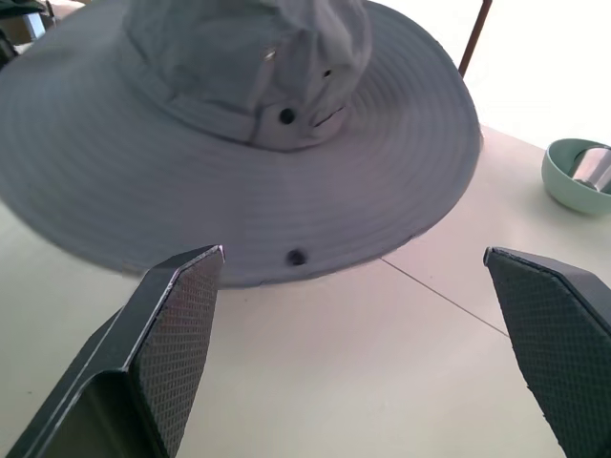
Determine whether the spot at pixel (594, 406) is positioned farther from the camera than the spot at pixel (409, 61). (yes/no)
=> no
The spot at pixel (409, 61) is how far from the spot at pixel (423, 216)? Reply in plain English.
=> The 3D distance between the spot at pixel (423, 216) and the spot at pixel (409, 61) comes to 4.8 in.
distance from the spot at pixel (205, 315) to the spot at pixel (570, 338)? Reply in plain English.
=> The direct distance between the spot at pixel (205, 315) and the spot at pixel (570, 338) works out to 2.9 in.
